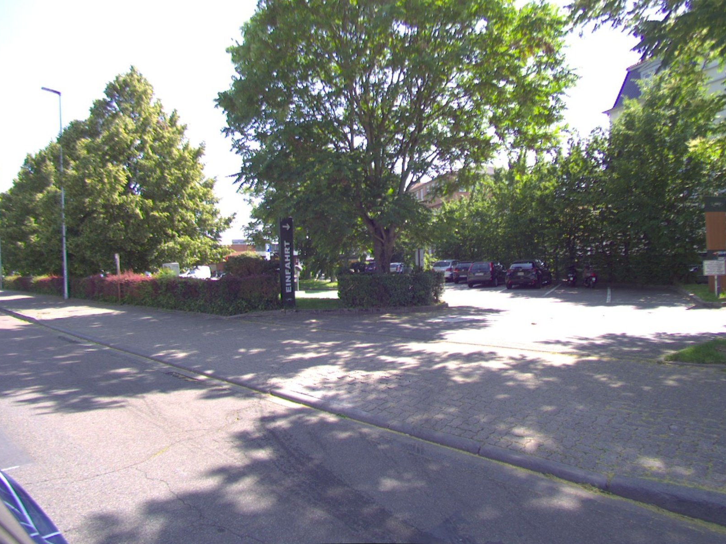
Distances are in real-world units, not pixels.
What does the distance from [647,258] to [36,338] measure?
22.6m

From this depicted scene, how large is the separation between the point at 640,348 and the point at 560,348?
112 centimetres

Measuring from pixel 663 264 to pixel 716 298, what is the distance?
7.53m

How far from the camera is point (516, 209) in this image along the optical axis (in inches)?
1089

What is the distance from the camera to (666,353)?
6.43 metres

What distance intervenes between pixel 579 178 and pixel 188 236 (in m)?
20.2

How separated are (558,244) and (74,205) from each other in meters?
25.3

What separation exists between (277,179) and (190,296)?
16.4 feet

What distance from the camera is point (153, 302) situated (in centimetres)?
1649

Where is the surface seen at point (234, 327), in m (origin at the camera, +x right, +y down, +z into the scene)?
(-3.25, 1.36, 11.54)

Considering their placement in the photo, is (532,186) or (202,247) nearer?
(202,247)

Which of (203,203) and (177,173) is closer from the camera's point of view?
(177,173)

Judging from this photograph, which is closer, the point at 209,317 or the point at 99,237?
the point at 209,317

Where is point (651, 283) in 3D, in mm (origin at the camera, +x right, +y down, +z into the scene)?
(12933, 484, 20011)

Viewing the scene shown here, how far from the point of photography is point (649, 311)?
12.5m

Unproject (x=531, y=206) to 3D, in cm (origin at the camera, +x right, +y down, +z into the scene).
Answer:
(1001, -375, 2659)

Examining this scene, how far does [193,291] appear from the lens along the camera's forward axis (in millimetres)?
14396

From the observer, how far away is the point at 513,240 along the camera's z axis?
2767cm

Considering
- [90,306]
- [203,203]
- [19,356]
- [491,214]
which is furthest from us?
[491,214]

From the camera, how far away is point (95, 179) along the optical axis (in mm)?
20918

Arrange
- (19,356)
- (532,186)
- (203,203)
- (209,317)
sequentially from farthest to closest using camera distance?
(532,186) > (203,203) > (209,317) > (19,356)

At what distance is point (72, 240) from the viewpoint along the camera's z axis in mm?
23600

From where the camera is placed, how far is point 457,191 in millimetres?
20123
